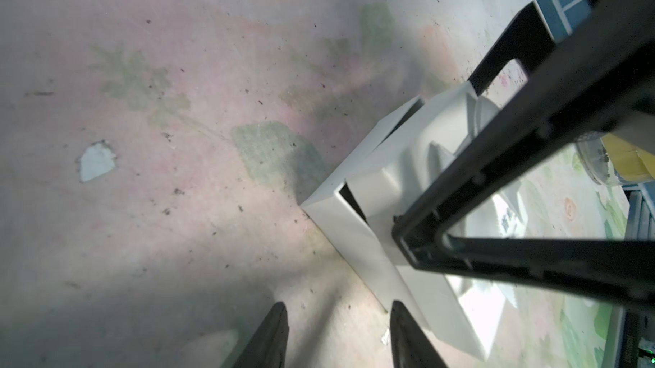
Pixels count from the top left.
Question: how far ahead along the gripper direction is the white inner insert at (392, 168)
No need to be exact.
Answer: 1 cm.

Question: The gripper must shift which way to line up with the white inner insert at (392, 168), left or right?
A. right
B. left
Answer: A

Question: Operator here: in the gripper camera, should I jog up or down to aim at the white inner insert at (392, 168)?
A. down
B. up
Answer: B

